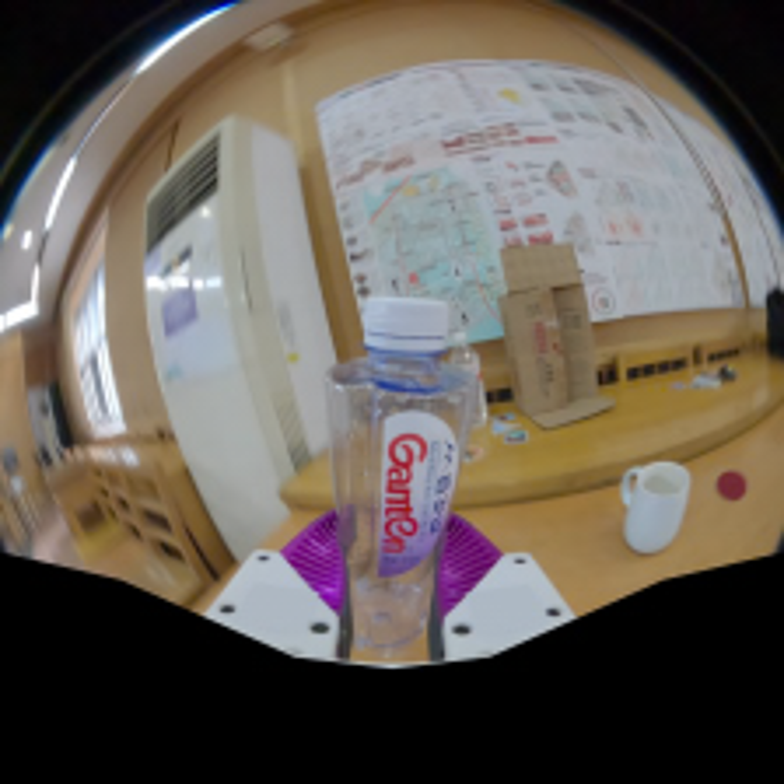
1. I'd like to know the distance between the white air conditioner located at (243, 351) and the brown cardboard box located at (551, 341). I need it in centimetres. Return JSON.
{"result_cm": 72.4}
